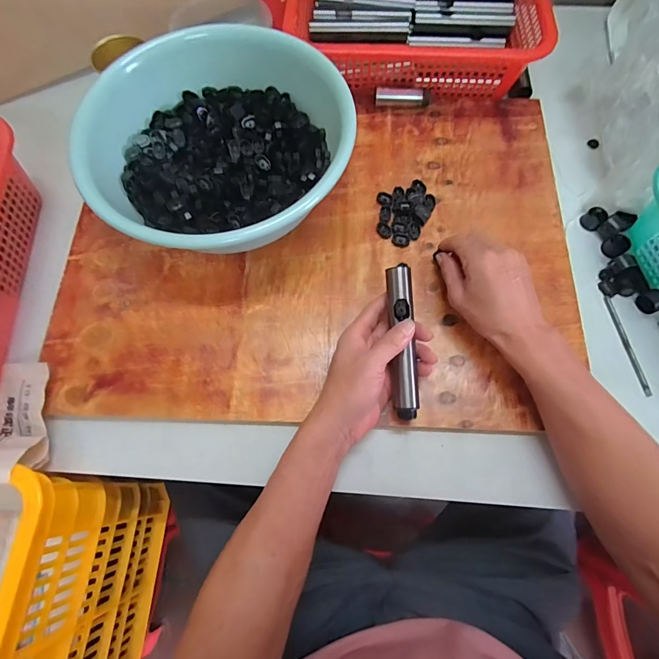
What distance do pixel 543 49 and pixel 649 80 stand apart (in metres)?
0.12

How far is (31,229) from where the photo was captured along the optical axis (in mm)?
470

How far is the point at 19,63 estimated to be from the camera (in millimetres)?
521

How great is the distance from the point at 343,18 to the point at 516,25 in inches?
9.22

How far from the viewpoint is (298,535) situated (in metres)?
0.33

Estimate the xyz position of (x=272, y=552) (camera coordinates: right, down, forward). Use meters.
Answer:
(-0.046, 0.181, 0.312)

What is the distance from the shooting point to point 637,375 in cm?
42.4

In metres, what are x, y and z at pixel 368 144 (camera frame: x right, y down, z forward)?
(0.053, -0.247, 0.513)

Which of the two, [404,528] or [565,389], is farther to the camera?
[404,528]

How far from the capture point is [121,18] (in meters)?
0.54

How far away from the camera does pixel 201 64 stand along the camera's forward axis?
0.47 m

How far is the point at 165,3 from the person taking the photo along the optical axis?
55.2 cm

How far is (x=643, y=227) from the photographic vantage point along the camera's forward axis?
1.479 ft

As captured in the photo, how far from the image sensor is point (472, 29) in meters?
0.53

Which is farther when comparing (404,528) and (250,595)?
(404,528)

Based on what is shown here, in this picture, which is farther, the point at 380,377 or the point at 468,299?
the point at 468,299

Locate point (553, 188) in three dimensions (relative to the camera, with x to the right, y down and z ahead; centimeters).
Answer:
(28.1, -17.7, 48.4)

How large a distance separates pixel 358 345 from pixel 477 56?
1.314ft

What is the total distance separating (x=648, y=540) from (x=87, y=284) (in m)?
0.59

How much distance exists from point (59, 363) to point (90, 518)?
0.556 ft

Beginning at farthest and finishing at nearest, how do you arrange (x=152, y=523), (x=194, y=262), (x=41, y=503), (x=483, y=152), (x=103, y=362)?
1. (x=152, y=523)
2. (x=483, y=152)
3. (x=194, y=262)
4. (x=103, y=362)
5. (x=41, y=503)

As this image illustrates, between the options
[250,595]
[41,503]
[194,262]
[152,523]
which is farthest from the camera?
[152,523]

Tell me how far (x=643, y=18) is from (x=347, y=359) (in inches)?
20.84
